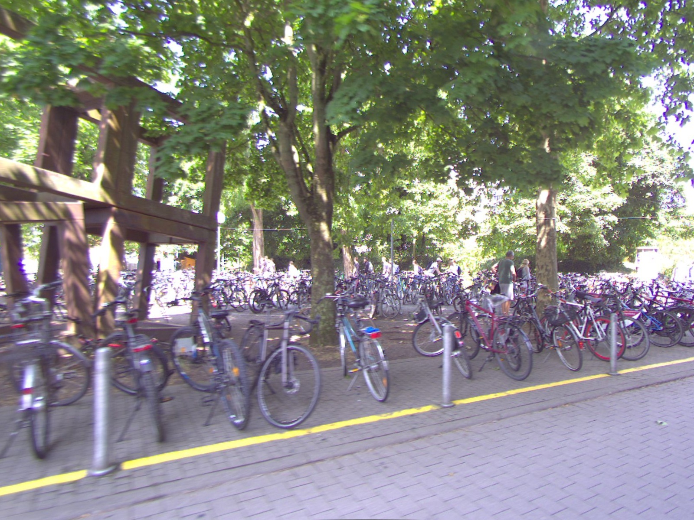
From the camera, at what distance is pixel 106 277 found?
7186 millimetres

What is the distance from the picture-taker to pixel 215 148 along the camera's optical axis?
448 cm

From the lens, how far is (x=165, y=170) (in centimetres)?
479

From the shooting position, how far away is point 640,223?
1196 inches

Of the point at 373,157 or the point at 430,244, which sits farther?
the point at 430,244

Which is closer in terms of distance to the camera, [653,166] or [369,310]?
[369,310]

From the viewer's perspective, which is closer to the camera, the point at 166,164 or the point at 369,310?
the point at 166,164

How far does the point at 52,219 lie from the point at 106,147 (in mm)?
1455

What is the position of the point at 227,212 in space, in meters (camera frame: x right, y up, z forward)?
(-8.50, 3.26, 30.95)

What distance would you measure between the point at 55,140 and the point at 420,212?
20.3 metres

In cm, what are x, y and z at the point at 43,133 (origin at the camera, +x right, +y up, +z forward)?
(-557, 224, 819)

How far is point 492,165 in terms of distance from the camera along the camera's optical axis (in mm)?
5133

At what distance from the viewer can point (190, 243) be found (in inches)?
354

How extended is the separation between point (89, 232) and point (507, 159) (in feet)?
26.8

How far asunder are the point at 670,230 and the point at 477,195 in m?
29.2

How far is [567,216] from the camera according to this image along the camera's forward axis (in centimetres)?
2194

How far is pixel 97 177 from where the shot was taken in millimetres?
7069

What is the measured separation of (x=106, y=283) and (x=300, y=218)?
3327 millimetres

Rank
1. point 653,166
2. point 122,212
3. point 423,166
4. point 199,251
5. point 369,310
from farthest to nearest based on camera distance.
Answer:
point 653,166 → point 369,310 → point 199,251 → point 423,166 → point 122,212

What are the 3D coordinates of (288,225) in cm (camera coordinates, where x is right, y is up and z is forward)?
(-431, 246, 3218)

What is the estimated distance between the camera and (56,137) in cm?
834

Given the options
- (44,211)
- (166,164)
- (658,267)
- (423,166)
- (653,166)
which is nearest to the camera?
(166,164)

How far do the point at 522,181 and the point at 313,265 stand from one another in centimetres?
379
